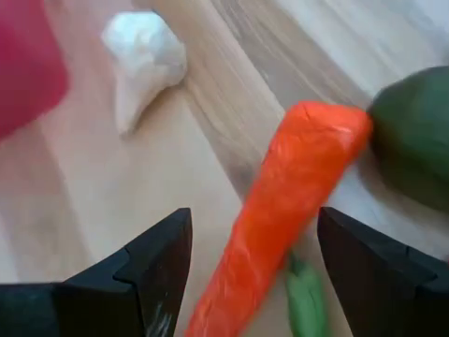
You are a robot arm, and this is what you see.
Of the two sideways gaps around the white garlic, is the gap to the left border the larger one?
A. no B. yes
A

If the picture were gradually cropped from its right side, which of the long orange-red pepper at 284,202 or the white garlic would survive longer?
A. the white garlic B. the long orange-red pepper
A

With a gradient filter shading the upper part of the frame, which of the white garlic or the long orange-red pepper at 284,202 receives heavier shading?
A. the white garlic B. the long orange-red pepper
A

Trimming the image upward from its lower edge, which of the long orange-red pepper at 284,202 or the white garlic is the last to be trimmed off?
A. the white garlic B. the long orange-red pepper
A

